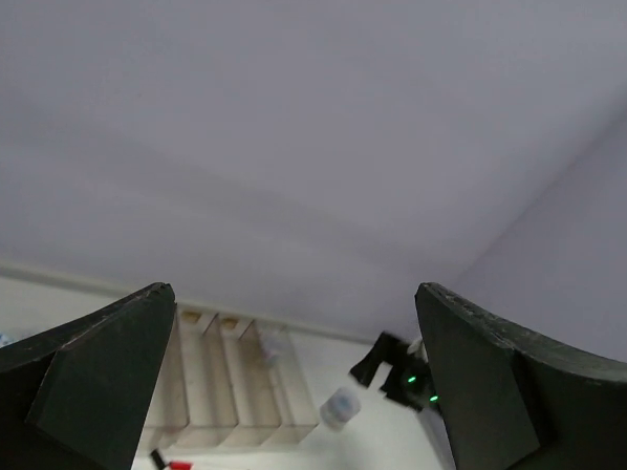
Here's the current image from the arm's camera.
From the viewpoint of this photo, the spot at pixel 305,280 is 91.4 centimeters away.
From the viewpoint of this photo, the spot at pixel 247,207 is 75.2 centimeters away.
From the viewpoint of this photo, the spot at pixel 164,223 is 72.1 centimeters away.
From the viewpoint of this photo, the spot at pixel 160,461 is 55.7 centimeters away.
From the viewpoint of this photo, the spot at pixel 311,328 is 101.2 centimeters away.
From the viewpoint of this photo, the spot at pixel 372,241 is 90.1 centimeters away.
